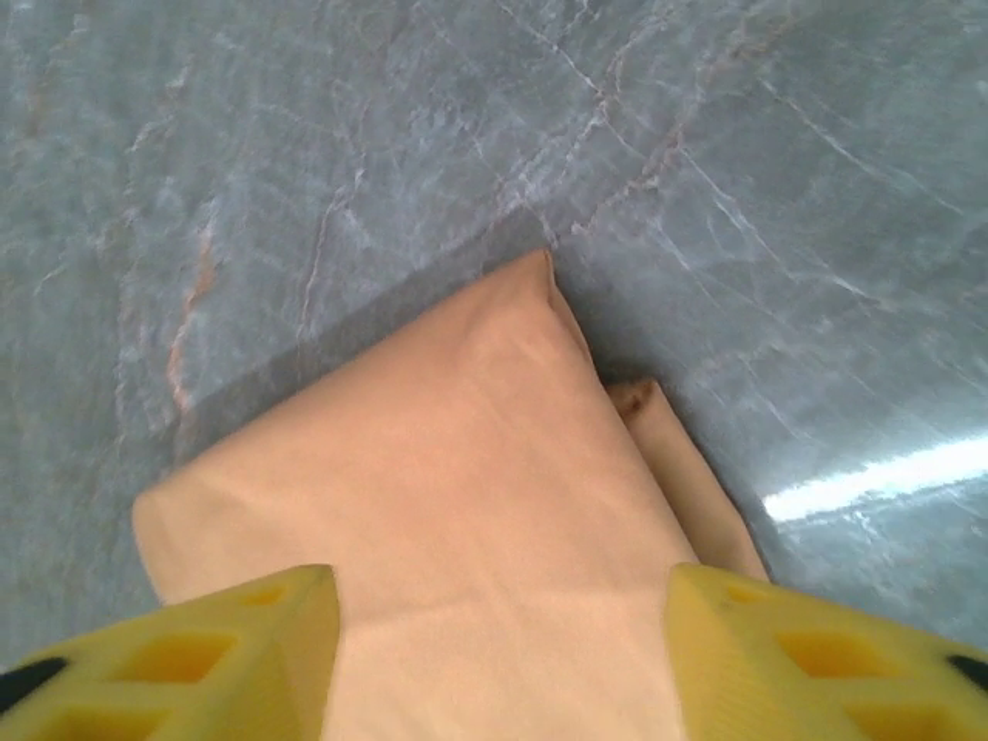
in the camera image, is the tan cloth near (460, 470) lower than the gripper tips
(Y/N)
N
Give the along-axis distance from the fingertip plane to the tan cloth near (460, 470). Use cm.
7.8 centimetres
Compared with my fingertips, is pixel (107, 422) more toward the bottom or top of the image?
top
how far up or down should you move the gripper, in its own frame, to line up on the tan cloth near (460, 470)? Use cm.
down 3.3 centimetres
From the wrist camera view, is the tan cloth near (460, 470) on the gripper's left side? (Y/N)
Y
